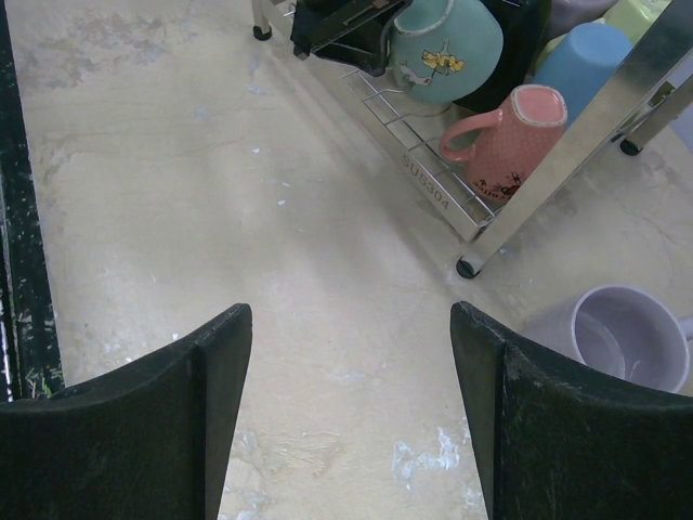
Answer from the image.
1. Does pixel x=208, y=397 sit beyond the 18 centimeters mark from the camera?
No.
2. Estimate the true distance between pixel x=530, y=468 and pixel x=273, y=36.
56.8 centimeters.
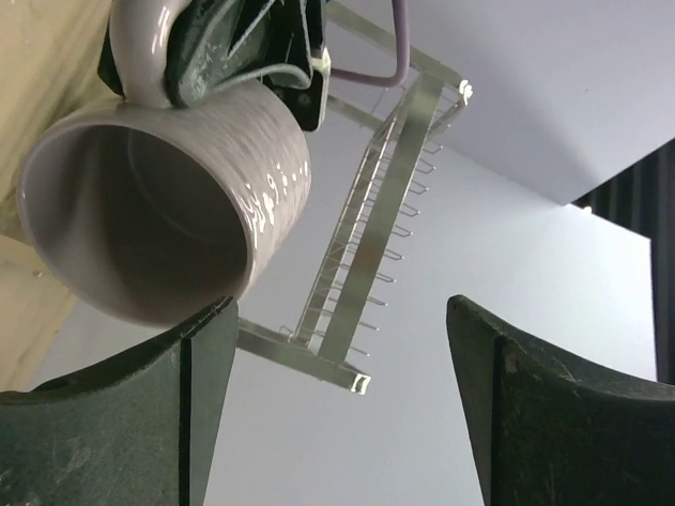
3. Does pixel x=496, y=150 sit beyond the 200 centimeters mark from the camera?
No.
4. Estimate the true distance between pixel x=291, y=308 and pixel x=496, y=150.
60.6 centimeters.
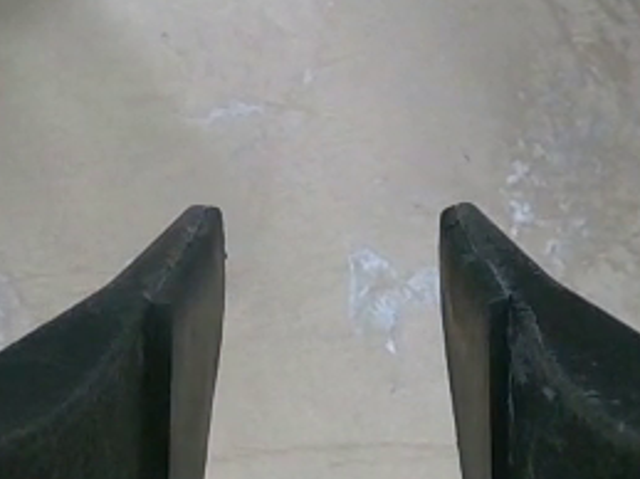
5. Does pixel x=164, y=406 sit beyond the 7 centimeters mark from the camera?
Yes.
6. Estimate the true distance between pixel x=327, y=43 and pixel x=537, y=470.
28.3 centimeters.
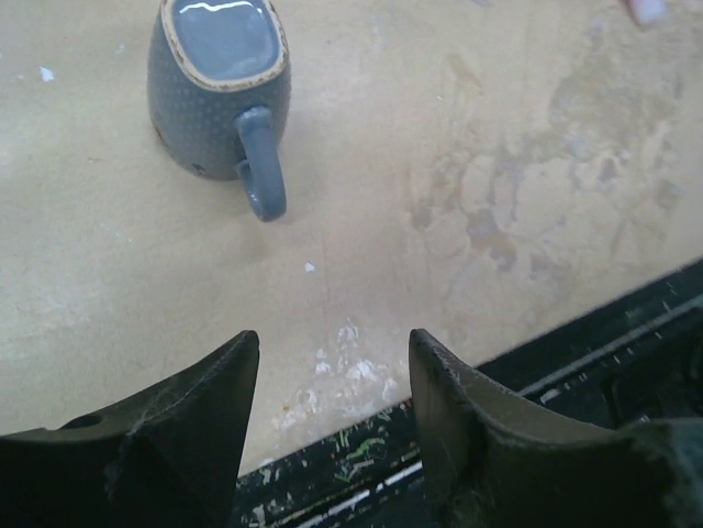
7. Does pixel x=473, y=276 sit beyond the 60 centimeters mark from the camera?
No.
8. Estimate the true distance between pixel x=162, y=109 and pixel x=621, y=45.
35.7 centimeters.
